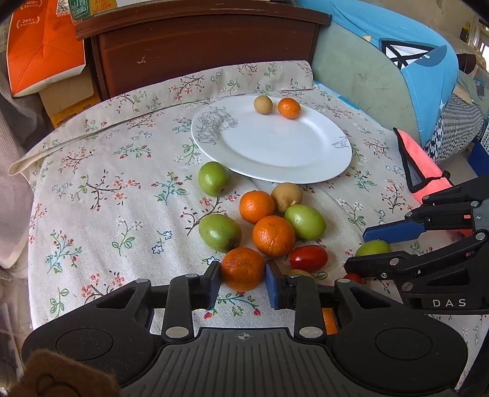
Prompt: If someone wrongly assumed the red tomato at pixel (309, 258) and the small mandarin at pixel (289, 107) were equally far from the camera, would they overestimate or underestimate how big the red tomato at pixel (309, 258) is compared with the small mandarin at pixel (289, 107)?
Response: overestimate

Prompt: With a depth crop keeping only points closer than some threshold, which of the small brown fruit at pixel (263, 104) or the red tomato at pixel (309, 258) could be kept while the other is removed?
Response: the red tomato

